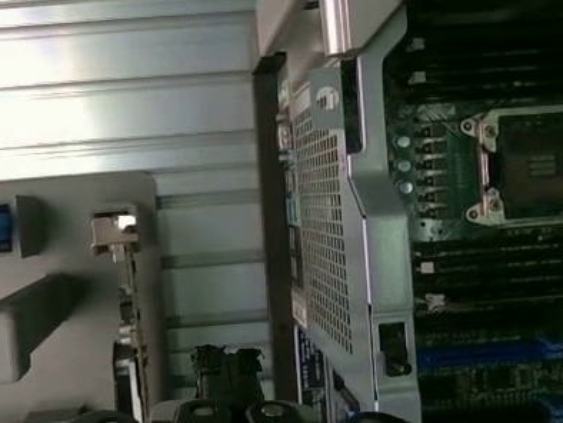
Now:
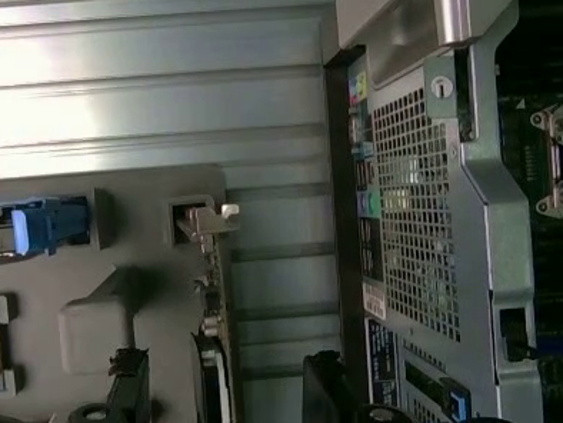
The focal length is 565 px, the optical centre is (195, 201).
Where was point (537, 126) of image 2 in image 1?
[468, 133]
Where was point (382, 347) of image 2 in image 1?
[311, 355]
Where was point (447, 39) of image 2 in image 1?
[332, 50]
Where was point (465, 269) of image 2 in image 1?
[352, 281]
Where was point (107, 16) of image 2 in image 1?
[38, 23]
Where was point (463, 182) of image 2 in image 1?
[349, 194]
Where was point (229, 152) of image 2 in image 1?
[160, 159]
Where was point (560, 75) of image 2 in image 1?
[491, 81]
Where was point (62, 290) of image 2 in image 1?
out of view
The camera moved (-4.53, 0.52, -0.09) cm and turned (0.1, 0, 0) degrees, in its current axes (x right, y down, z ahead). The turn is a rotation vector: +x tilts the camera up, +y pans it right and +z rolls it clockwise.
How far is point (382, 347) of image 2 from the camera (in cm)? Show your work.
In image 1: (311, 355)
Lens distortion: small
With the camera's turn undone = (311, 355) rotated by (-0.1, 0, 0) degrees = (311, 356)
Shift in x = 311 - 382 = -71 px
Pixels from centre = 311 - 195 = 116 px
Depth = (focal length * move right - pixels from centre * move ahead) / shift = (565 * (-4.53) - 116 * (-0.09)) / (-71) = (-2559.45 - (-10.44)) / (-71) = -2549.01 / (-71) = 35.9 cm
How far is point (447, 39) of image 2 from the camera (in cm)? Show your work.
In image 1: (332, 50)
Lens distortion: small
With the camera's turn undone = (332, 50) rotated by (-0.1, 0, 0) degrees = (332, 51)
Shift in x = 332 - 447 = -115 px
Pixels from centre = 332 - 195 = 137 px
Depth = (focal length * move right - pixels from centre * move ahead) / shift = (565 * (-4.53) - 137 * (-0.09)) / (-115) = (-2559.45 - (-12.33)) / (-115) = -2547.12 / (-115) = 22.1 cm
